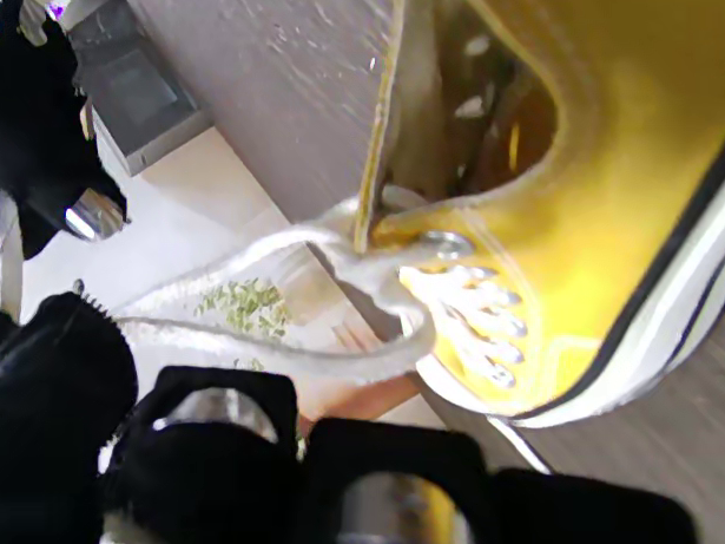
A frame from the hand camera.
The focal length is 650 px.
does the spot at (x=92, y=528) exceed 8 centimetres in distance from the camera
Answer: no
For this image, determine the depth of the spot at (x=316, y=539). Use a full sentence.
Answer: The spot at (x=316, y=539) sits 6.3 centimetres from the camera.
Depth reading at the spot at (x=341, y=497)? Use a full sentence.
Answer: The spot at (x=341, y=497) has a depth from the camera of 6.6 centimetres.
